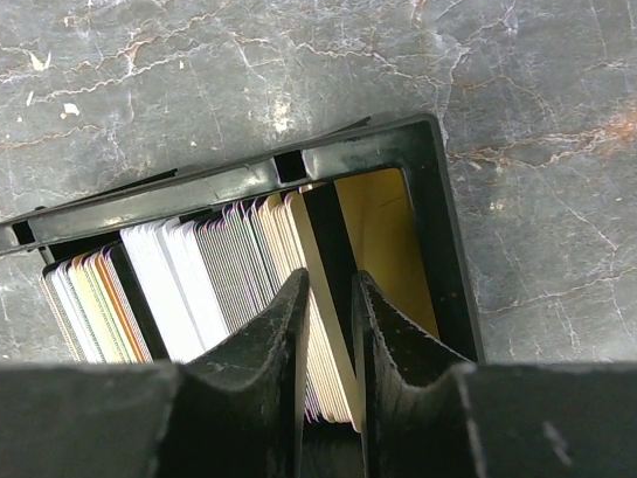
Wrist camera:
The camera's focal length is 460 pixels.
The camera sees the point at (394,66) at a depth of 16.8cm.
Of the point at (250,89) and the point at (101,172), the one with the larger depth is the point at (101,172).
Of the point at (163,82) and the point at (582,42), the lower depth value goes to the point at (582,42).
